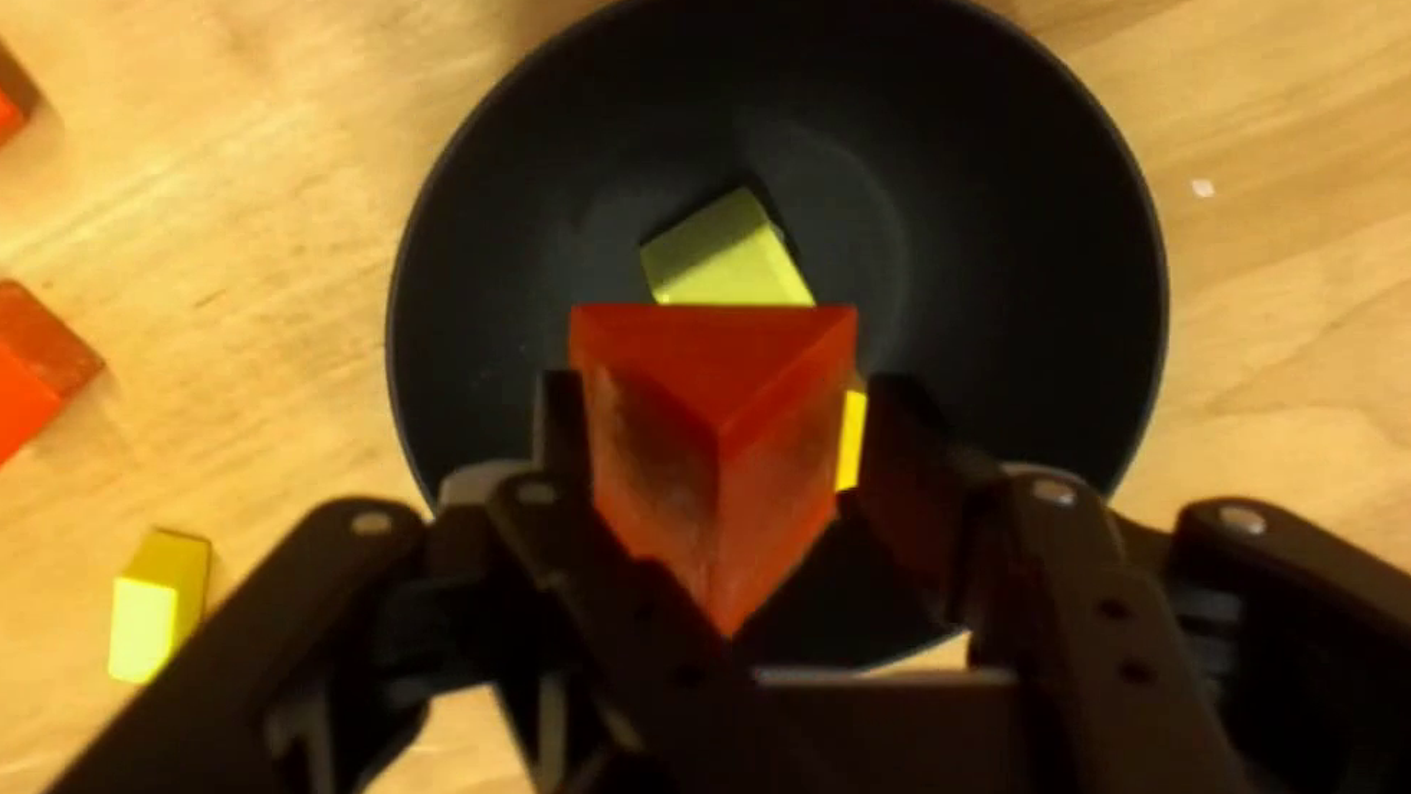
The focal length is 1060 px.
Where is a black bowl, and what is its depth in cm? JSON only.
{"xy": [1010, 187], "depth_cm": 25.1}
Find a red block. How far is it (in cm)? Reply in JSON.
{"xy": [717, 356], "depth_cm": 15.5}
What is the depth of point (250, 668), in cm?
9.3
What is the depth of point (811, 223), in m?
0.284
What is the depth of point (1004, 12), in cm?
26.6
